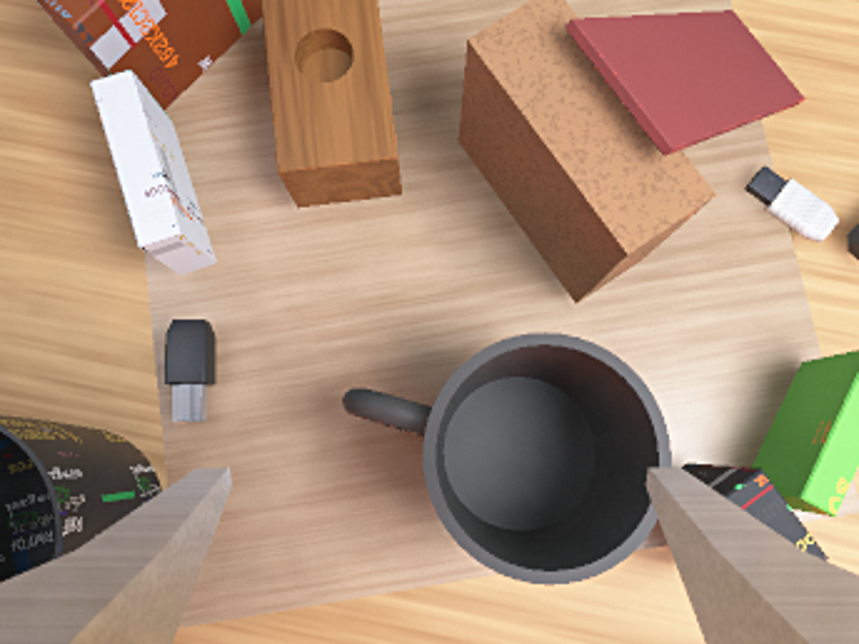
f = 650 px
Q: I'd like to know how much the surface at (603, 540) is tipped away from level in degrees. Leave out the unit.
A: 89
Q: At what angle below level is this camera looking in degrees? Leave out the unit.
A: 79
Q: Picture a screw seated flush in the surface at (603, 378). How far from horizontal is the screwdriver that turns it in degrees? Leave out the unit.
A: 2
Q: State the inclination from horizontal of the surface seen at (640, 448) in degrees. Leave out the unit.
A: 89
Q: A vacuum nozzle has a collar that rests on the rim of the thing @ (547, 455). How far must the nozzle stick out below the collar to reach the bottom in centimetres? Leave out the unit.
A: 6.4
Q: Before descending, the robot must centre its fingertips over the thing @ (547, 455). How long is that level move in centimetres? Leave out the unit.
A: 3.4
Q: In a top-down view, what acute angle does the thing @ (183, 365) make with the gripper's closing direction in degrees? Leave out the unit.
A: 88
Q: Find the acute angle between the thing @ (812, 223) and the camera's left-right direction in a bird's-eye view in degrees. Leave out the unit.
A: 39
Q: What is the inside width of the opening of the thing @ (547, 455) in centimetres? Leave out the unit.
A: 6.9
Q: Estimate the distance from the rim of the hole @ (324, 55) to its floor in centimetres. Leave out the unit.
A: 1.3
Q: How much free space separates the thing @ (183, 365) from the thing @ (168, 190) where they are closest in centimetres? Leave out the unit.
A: 2.1
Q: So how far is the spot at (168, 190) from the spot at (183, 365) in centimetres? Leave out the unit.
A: 6.8
